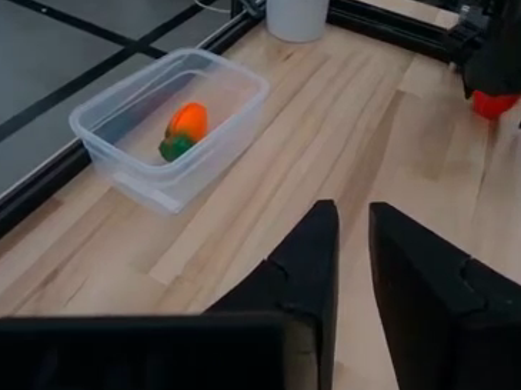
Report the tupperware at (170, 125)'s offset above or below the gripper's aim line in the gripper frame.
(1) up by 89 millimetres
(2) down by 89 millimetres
(2)

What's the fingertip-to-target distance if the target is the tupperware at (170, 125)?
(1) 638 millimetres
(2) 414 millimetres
(2)

